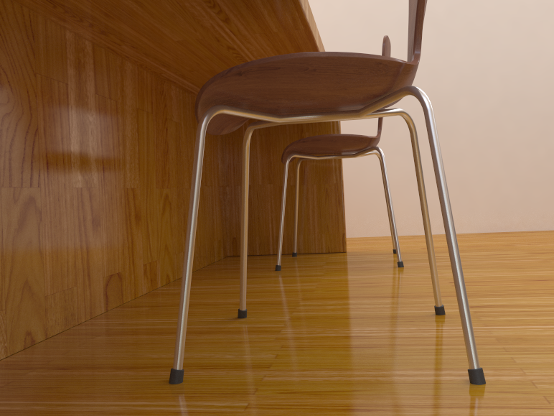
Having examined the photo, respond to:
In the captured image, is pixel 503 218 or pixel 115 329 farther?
pixel 503 218

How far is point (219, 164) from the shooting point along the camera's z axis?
236cm

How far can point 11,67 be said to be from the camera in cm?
100

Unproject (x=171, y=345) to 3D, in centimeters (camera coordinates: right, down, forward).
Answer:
(-16, 21, 100)

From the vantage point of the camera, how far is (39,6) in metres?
1.04

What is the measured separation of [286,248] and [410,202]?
93cm

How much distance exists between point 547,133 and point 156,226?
2094 millimetres

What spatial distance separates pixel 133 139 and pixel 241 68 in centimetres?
78

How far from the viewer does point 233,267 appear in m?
2.04

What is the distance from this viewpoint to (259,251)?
2.41 metres

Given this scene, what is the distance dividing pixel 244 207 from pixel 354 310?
29cm

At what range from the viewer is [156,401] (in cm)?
72

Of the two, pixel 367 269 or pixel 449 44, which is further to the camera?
pixel 449 44

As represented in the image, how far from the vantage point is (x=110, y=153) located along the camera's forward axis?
1376 mm

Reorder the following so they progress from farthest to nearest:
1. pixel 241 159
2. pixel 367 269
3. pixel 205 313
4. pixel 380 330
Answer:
1. pixel 241 159
2. pixel 367 269
3. pixel 205 313
4. pixel 380 330

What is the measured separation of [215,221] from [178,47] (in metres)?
0.98

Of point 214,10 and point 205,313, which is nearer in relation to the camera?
point 214,10

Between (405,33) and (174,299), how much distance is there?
6.90ft

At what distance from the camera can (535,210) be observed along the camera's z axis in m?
2.99

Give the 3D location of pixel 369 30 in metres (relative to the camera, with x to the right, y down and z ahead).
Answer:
(0.45, -0.86, 3.08)

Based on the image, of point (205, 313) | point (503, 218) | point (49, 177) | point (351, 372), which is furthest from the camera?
point (503, 218)

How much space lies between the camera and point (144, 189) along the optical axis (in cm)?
157

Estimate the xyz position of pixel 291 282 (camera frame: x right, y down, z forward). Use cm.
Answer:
(4, 19, 163)
